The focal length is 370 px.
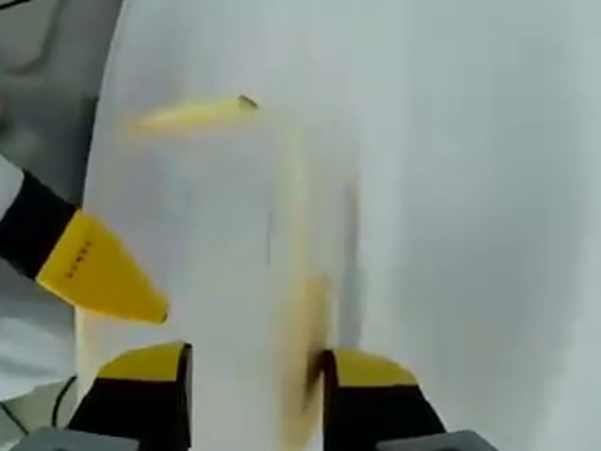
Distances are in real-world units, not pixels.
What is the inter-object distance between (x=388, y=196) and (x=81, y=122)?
10.88 inches

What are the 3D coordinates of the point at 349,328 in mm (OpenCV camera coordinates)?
(26, 53, 185)

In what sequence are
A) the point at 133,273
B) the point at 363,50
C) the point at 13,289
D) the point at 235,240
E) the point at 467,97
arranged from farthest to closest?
the point at 13,289 → the point at 235,240 → the point at 363,50 → the point at 467,97 → the point at 133,273

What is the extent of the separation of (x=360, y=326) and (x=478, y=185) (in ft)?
0.293

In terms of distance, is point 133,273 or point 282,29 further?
point 282,29

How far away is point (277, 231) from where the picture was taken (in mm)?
202

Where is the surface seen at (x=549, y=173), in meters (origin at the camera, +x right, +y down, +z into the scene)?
(0.120, -0.021, 0.149)

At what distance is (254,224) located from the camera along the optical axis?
20.8 centimetres

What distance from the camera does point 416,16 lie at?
0.572 feet

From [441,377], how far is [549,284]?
0.223ft

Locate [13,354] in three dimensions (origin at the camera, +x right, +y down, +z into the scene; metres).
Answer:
(-0.246, 0.125, 0.244)

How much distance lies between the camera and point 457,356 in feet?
0.538

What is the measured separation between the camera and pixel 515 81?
0.510 feet

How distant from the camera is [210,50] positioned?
0.225 meters

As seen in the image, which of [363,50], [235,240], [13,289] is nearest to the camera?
[363,50]

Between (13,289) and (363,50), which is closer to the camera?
(363,50)

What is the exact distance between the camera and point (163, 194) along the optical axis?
23.5 cm

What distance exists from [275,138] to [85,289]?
0.140 m

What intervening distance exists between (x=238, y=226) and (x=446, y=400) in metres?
0.149

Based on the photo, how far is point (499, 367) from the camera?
155mm

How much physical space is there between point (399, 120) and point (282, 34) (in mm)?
90

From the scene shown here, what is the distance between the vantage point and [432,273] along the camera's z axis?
0.562 feet

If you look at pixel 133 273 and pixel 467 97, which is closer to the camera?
pixel 133 273
